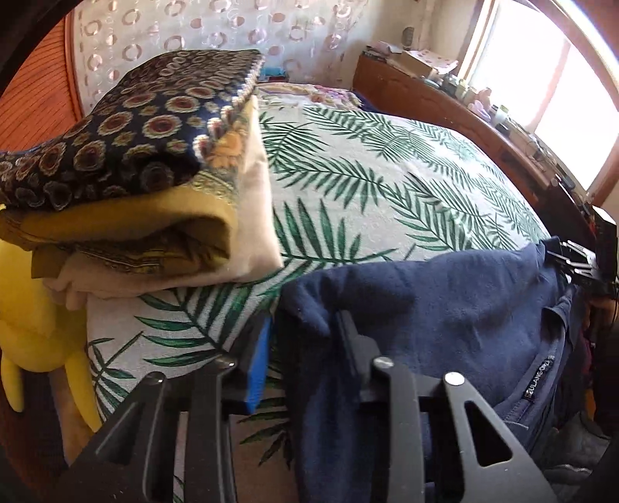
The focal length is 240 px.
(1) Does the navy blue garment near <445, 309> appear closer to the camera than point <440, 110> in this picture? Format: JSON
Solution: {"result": true}
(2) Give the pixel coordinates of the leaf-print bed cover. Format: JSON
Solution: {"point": [367, 185]}
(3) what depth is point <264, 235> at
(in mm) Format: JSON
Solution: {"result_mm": 138}
